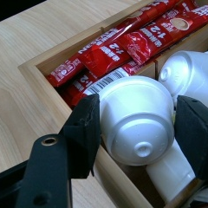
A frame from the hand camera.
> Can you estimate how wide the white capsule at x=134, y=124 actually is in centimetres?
It measures about 3.4 cm.
